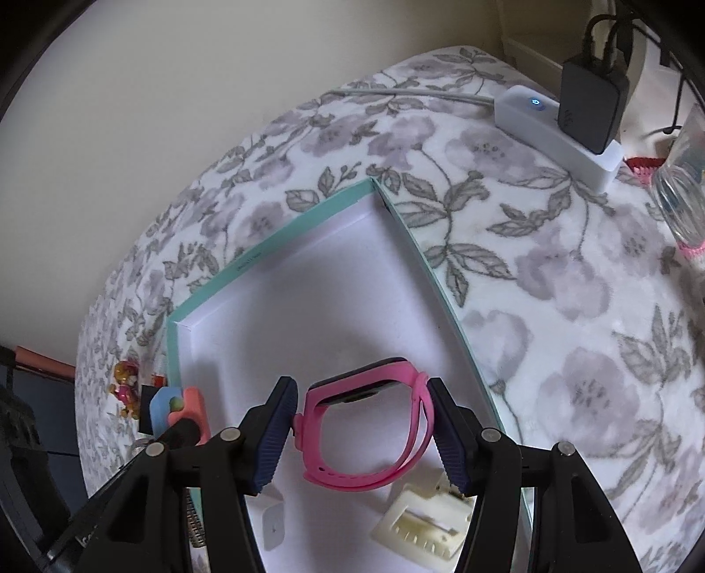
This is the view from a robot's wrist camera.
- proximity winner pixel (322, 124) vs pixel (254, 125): pixel (322, 124)
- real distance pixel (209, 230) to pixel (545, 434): 36.3cm
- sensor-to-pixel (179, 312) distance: 21.9cm
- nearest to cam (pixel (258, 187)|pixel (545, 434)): pixel (545, 434)
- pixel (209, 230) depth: 27.7cm
